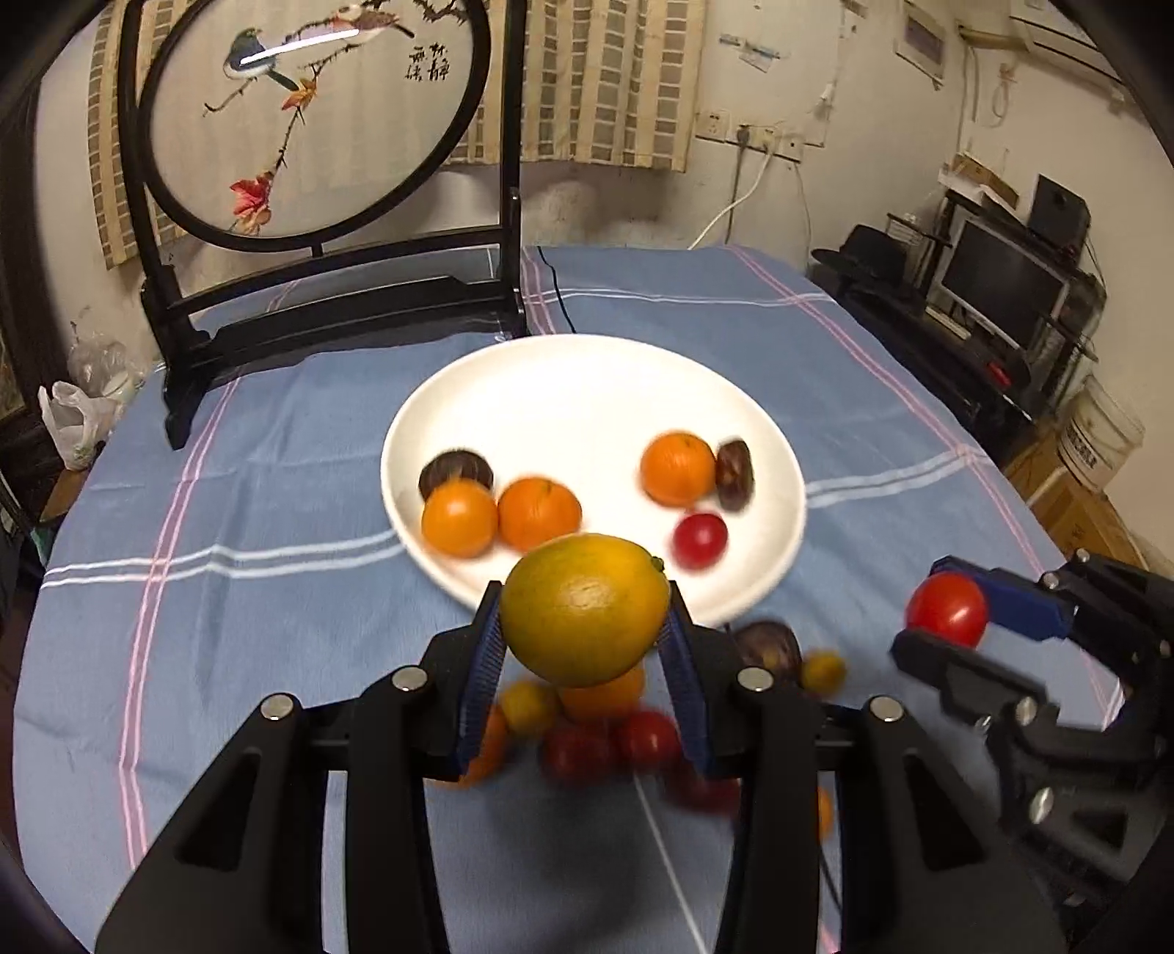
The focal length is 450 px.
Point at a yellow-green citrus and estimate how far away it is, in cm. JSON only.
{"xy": [585, 610], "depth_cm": 9.3}
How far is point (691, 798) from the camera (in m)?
0.142
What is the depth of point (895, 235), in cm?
100.1
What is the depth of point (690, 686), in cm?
8.2
